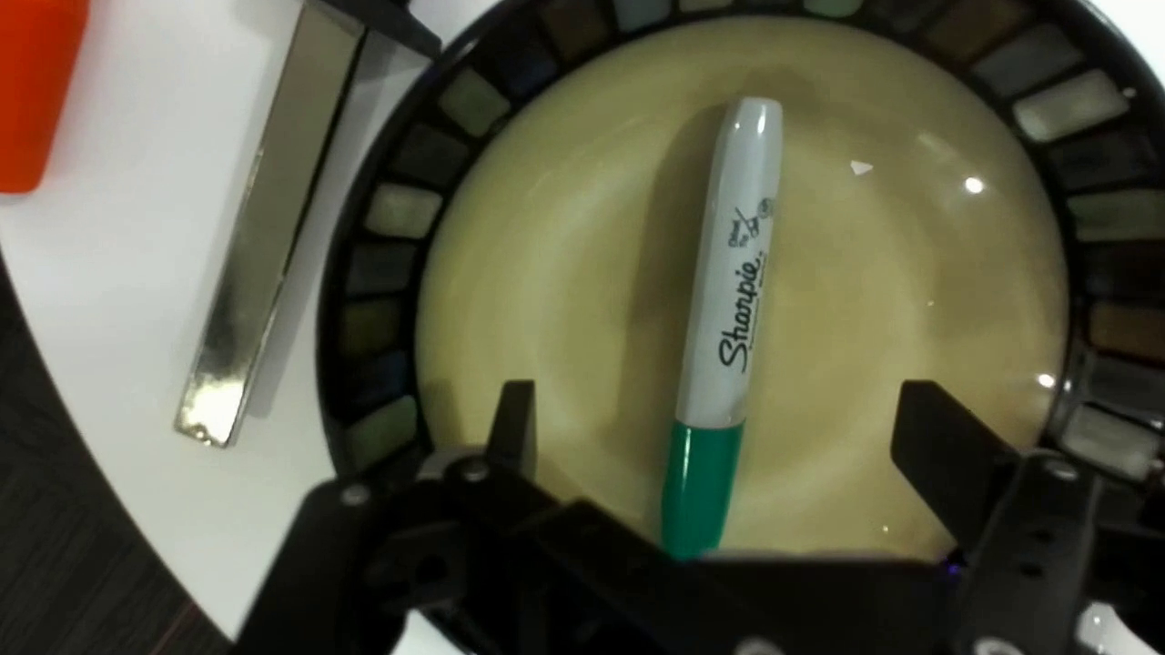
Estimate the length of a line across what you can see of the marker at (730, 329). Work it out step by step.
Physical span ≈ 1.7 cm
Edges: (687, 323), (754, 333)
Span in the image = √((754 − 687)² + (333 − 323)²) = 68 px
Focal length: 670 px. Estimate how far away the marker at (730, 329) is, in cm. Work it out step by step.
Depth = focal length × physical span ÷ span in the image = 670 × 1.7 ÷ 68 = 16.8 cm
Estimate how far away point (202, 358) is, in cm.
18.8
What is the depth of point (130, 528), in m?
1.037
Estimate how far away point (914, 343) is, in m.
0.193
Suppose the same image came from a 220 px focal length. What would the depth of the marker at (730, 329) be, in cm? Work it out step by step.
Depth = focal length × physical span ÷ span in the image = 220 × 1.7 ÷ 68 = 5.5 cm
